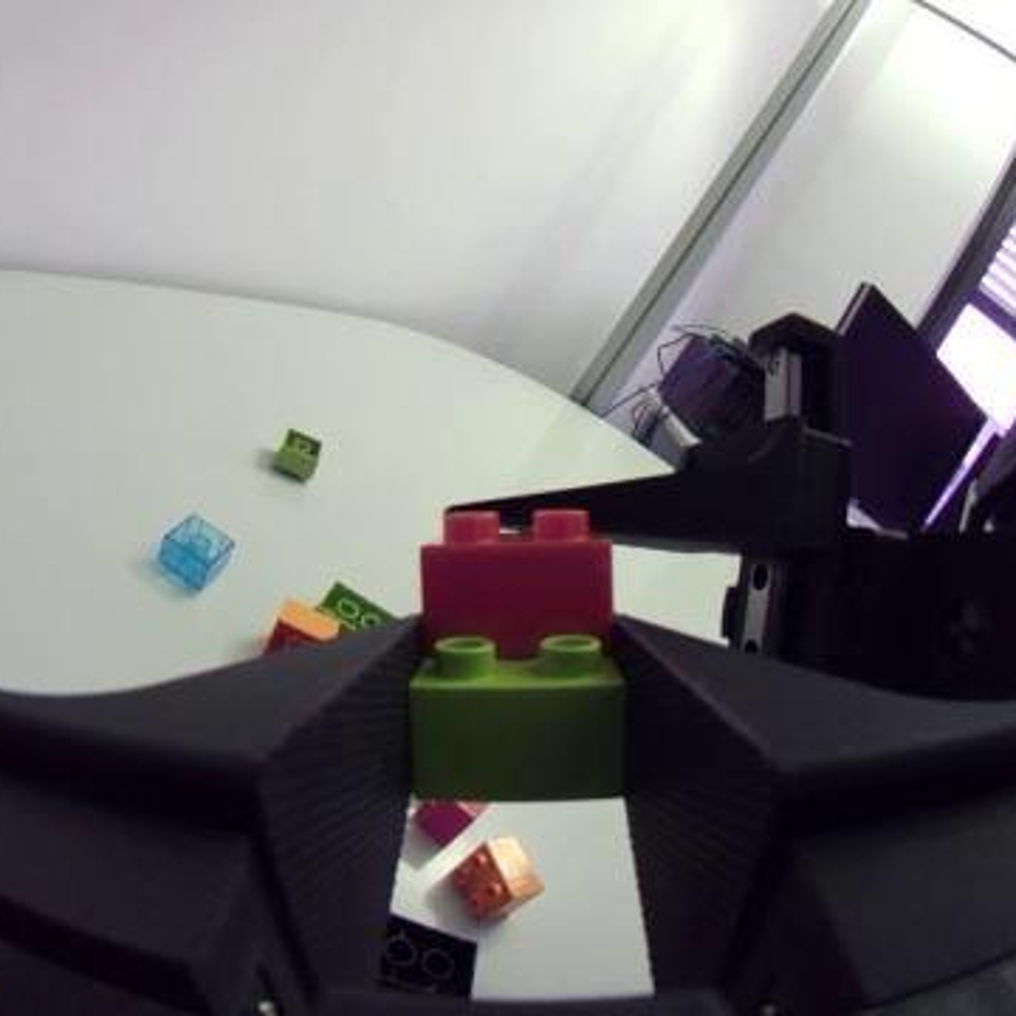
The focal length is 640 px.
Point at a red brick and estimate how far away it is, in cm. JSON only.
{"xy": [520, 579], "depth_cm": 10.7}
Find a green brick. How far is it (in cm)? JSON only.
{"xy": [517, 723], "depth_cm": 9.2}
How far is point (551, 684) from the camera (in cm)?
9.4
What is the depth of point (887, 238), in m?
1.921
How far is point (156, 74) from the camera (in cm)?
45.6
